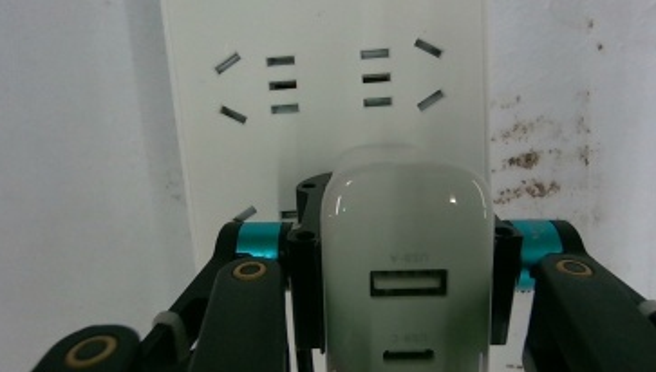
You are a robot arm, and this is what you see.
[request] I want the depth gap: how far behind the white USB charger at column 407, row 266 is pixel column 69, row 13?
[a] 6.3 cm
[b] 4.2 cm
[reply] a
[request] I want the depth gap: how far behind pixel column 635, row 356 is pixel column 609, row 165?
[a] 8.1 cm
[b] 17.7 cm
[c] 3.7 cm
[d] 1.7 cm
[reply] a
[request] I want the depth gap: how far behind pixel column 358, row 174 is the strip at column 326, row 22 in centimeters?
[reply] 3.3 cm
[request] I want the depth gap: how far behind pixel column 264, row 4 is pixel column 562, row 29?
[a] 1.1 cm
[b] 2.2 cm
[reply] b
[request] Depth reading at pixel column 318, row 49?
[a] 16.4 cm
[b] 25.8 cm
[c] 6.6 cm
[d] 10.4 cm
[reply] d
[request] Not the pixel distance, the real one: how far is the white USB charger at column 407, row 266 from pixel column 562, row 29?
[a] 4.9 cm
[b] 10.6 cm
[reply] b
